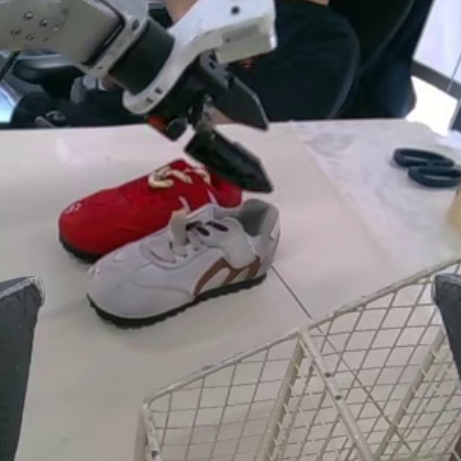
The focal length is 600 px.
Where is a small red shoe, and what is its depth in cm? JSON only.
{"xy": [109, 219], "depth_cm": 48.1}
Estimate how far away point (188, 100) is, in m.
0.400
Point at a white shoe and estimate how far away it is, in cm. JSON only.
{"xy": [211, 254], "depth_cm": 44.1}
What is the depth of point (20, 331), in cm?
9.2
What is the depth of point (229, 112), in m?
0.433
